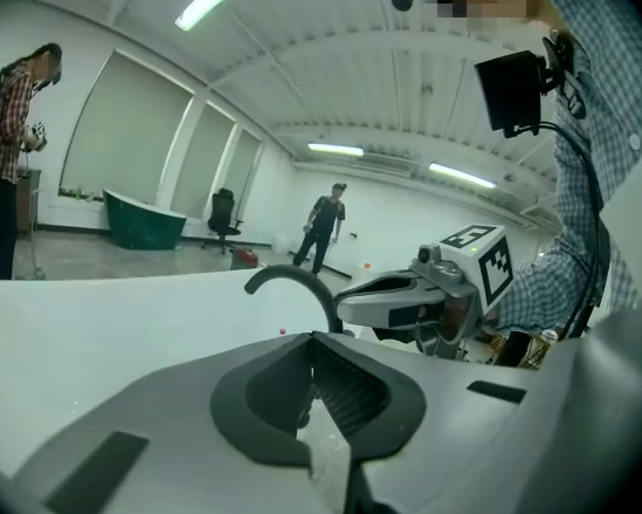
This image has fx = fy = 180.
[INFO] shallower of point x=394, y=112 and point x=284, y=223: point x=394, y=112
[INFO] point x=350, y=169 depth: 4.12 metres
[INFO] point x=229, y=158 depth from viewpoint: 3.21 metres
